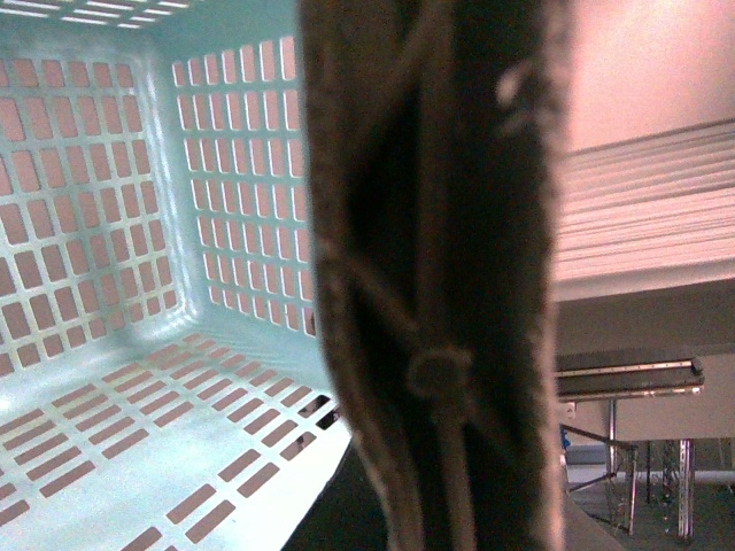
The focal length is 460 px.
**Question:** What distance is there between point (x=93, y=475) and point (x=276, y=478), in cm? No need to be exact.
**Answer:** 10 centimetres

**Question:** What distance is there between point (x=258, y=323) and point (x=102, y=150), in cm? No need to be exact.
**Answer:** 15 centimetres

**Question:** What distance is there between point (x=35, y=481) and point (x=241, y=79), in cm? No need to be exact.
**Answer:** 25 centimetres

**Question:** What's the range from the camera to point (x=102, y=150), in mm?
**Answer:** 286 millimetres

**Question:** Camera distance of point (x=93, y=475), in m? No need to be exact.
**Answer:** 0.24 metres

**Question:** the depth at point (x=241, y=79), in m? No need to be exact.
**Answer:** 0.27 metres

